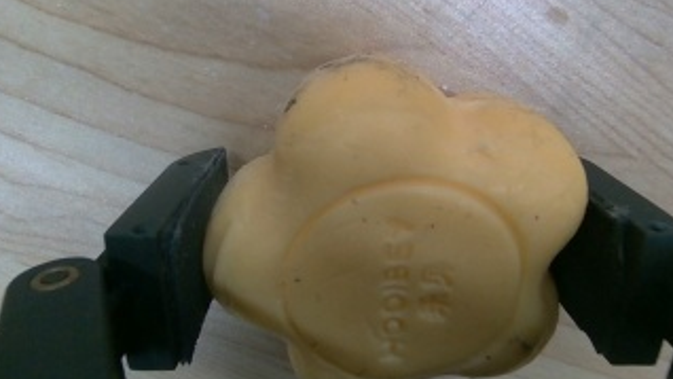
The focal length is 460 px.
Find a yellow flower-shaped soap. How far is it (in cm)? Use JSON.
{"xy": [390, 229], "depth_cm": 6.1}
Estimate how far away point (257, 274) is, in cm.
6.7
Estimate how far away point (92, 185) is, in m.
0.103
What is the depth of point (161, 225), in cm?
6.4
